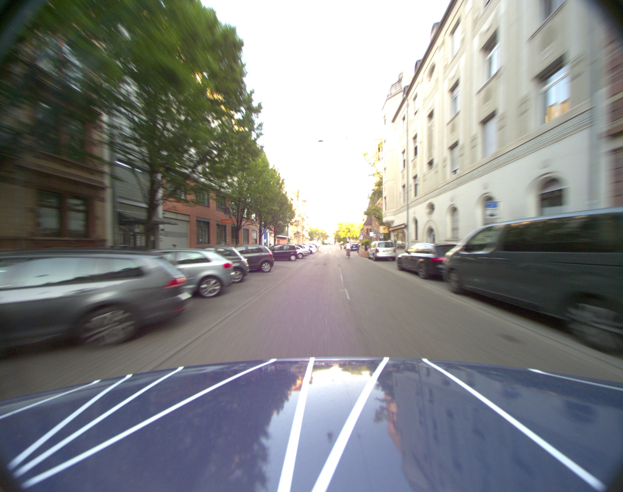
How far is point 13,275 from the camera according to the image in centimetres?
293

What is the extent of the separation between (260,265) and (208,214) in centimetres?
1399

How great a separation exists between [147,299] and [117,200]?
13.7 m

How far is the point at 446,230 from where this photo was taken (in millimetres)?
14224

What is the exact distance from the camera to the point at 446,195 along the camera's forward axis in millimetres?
14233

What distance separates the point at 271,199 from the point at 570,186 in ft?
62.3

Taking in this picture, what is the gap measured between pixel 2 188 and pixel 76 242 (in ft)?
10.4

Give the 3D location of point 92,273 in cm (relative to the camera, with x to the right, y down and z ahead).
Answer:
(-330, 38, 328)

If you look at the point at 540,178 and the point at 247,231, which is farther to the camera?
the point at 247,231

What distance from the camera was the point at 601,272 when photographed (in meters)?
2.75

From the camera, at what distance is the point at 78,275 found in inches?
126

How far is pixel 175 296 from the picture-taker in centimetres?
383

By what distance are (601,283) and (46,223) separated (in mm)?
20804

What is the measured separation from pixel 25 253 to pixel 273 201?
16.0 meters

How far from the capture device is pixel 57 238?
10235mm

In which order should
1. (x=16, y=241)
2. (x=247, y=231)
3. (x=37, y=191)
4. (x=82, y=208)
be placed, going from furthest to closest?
(x=247, y=231) > (x=82, y=208) > (x=37, y=191) > (x=16, y=241)

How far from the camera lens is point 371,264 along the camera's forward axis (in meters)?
15.7

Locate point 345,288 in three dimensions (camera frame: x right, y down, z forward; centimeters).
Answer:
(121, 146, 804)

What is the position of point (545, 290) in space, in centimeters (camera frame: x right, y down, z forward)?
(369, 66, 346)

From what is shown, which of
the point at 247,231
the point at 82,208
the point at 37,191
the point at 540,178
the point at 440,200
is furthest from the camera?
the point at 247,231

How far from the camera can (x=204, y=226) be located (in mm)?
22088

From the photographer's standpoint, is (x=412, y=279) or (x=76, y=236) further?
(x=76, y=236)

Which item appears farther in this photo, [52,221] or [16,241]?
[52,221]
